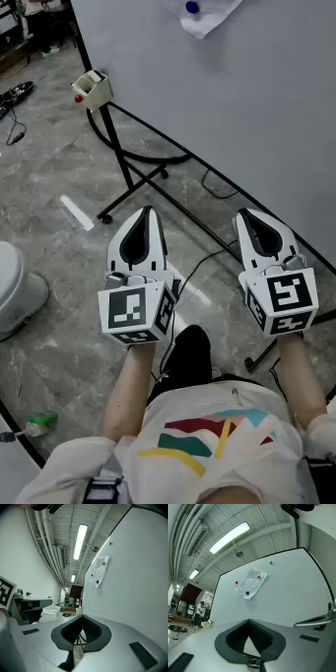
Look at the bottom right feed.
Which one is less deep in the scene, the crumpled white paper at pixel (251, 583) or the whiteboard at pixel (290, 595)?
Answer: That would be the whiteboard.
